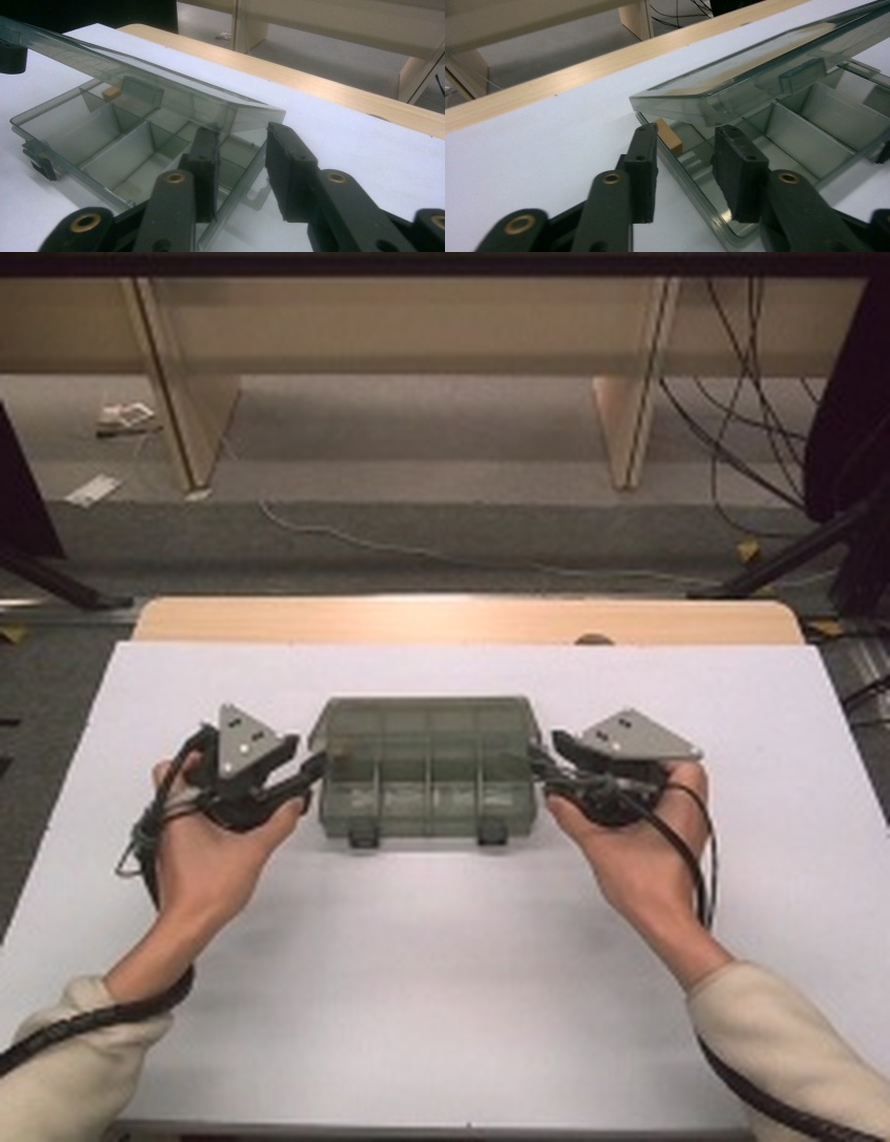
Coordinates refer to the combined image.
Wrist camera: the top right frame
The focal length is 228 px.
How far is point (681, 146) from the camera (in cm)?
18.9
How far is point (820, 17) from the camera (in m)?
0.372
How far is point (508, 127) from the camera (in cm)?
25.6
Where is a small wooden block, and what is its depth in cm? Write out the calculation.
Pixel: (670, 137)
Edges: (655, 121), (681, 152)
Span in the image = √((681 - 655)² + (152 - 121)²) = 40 px
Actual span ≈ 3.5 cm
Depth = focal length × actual span / span in the image = 228 × 3.5 / 40 = 19.9 cm
